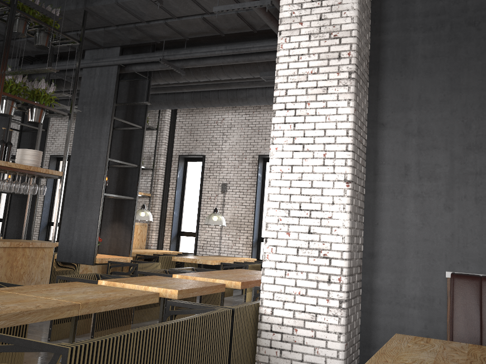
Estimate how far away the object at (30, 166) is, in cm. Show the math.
Edges: (22, 165), (39, 165)
Real span ≈ 23.5 cm
Span in the image = 39 - 22 = 17 px
Focal length ≈ 490 px
Distance = focal length * real span / span in the image = 490 * 23.5 / 17 = 677.4 cm
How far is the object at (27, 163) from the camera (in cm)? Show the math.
Edges: (16, 162), (41, 162)
Real span ≈ 35.0 cm
Span in the image = 41 - 16 = 25 px
Distance = focal length * real span / span in the image = 490 * 35.0 / 25 = 686.0 cm
